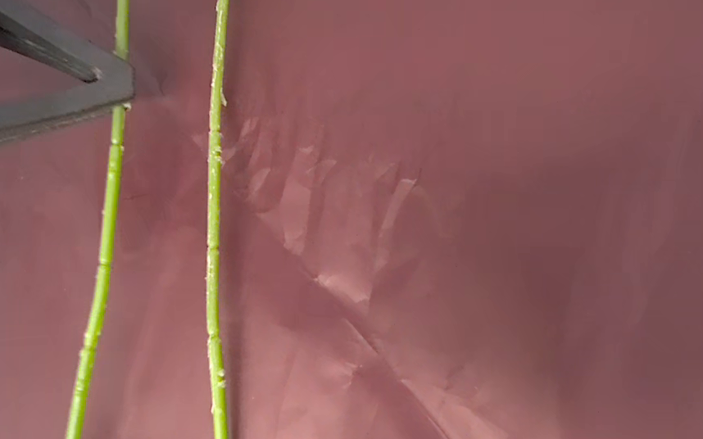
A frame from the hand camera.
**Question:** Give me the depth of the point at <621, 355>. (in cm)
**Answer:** 19.1

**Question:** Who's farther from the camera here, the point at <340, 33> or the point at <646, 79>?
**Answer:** point at <340, 33>

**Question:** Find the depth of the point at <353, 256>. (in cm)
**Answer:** 23.0

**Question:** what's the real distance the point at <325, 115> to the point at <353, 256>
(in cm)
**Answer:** 6.3

